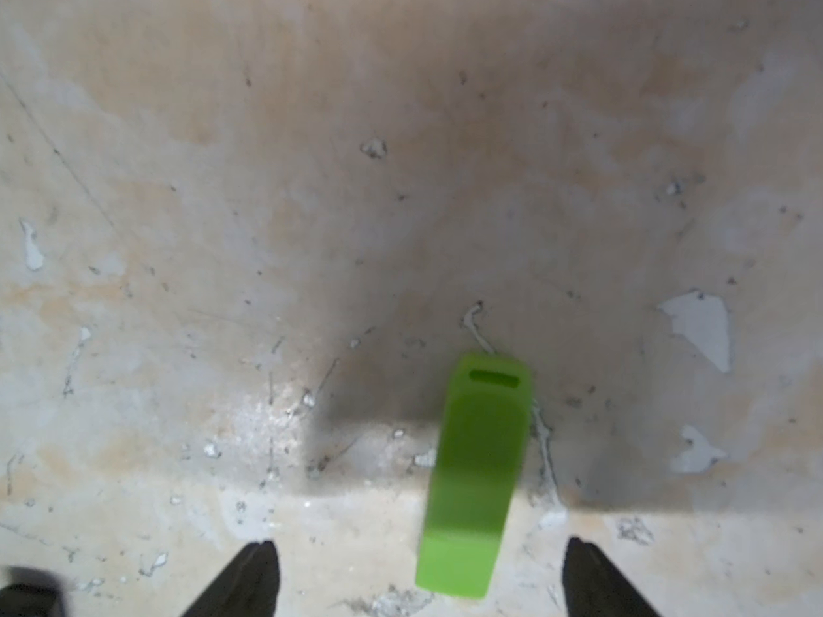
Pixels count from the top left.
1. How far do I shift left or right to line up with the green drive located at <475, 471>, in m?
right 0.016 m
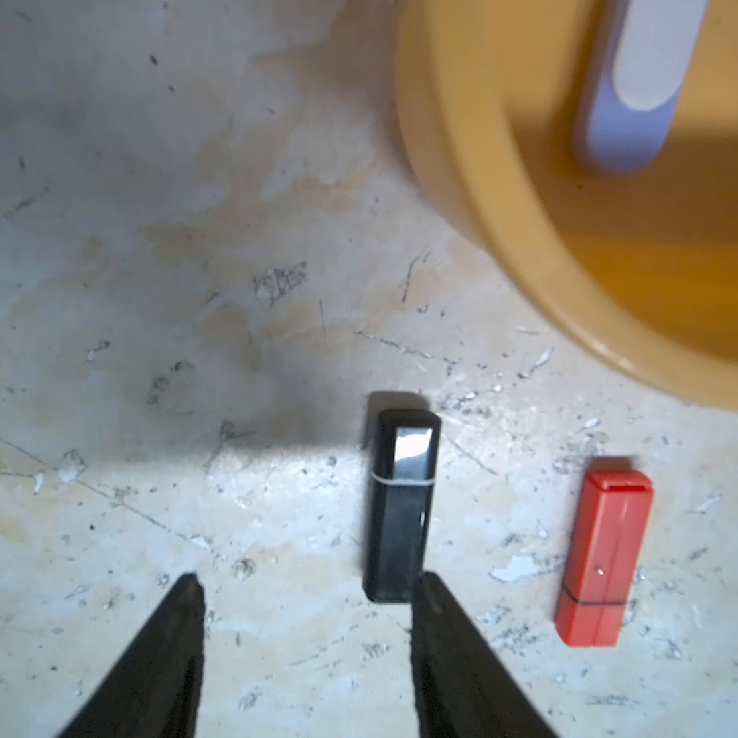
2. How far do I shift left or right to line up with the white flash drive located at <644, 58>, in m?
right 0.070 m
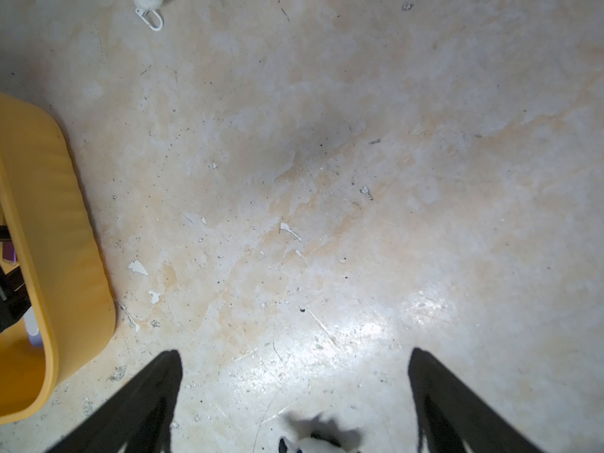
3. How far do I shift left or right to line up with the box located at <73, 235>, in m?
left 0.174 m
